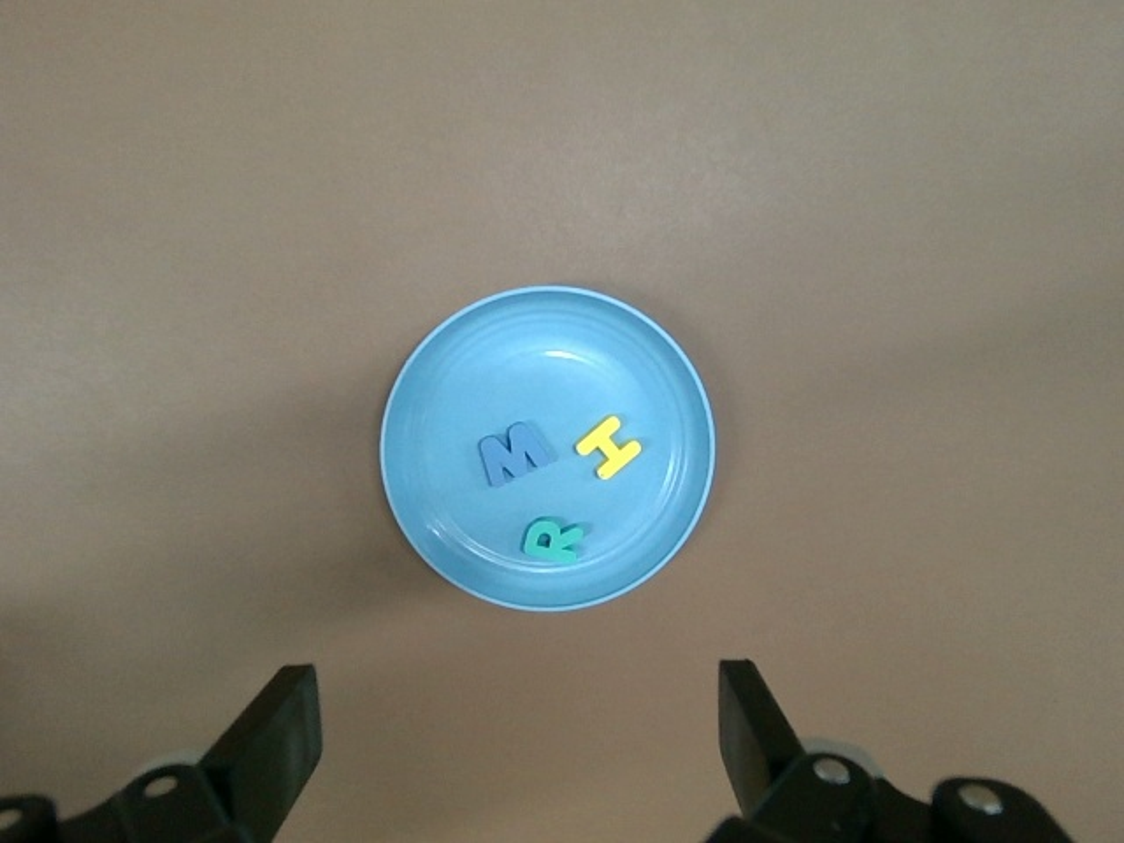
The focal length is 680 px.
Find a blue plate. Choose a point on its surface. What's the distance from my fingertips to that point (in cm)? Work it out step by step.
Where the fingertips would meet: pixel (521, 671), depth ≈ 16.4 cm
Blue plate: pixel (497, 499), depth ≈ 42.3 cm
Ahead = object depth - fingertip depth = 42.3 - 16.4 = 25.9 cm
Right of the fingertips ≈ -3.1 cm
Down from the fingertips ≈ -1.3 cm
Distance = sqrt(ahead^2 + right^2 + down^2) = sqrt(25.9^2 + (-3.1)^2 + (-1.3)^2) = 26.1 cm
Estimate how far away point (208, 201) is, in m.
0.39
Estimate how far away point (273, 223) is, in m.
0.39
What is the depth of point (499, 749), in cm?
46.6
